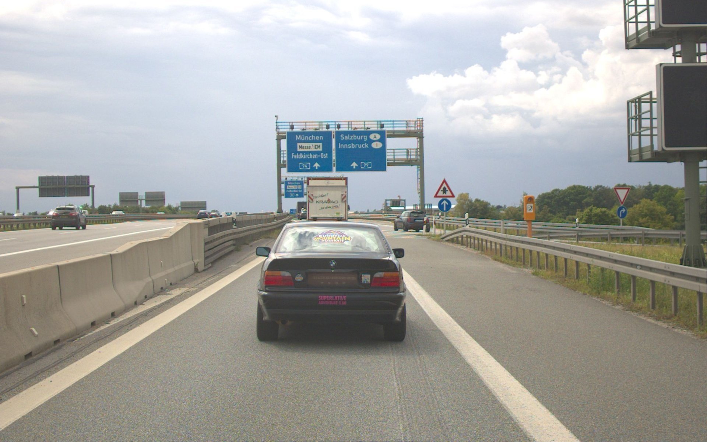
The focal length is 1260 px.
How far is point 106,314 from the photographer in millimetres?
16082

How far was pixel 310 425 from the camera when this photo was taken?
8731 millimetres

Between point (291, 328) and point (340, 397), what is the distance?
2972mm

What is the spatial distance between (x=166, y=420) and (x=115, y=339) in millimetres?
5565

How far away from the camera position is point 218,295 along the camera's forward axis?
2122 cm

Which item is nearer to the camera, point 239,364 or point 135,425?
point 135,425

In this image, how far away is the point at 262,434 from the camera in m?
8.37

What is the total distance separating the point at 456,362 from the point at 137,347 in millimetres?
3593

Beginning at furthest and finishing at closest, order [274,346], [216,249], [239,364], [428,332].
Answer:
[216,249] > [428,332] > [274,346] > [239,364]

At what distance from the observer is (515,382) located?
11.0 metres

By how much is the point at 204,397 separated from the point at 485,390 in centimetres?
237

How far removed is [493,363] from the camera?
40.7 feet

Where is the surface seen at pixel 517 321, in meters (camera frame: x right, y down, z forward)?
(2.26, 1.41, 17.14)

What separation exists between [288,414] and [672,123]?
15.2m

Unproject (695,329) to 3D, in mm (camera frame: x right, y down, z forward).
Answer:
(4614, 1503, 16919)

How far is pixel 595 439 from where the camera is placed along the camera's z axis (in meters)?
8.34

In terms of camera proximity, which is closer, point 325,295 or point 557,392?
point 557,392

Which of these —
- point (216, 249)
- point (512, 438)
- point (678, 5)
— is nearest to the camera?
point (512, 438)

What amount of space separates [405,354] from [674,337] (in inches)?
164

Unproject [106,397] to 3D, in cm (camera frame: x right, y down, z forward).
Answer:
(-197, 145, 1014)

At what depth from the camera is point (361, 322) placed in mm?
12731

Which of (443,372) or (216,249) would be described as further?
(216,249)

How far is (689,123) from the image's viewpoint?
23.1m
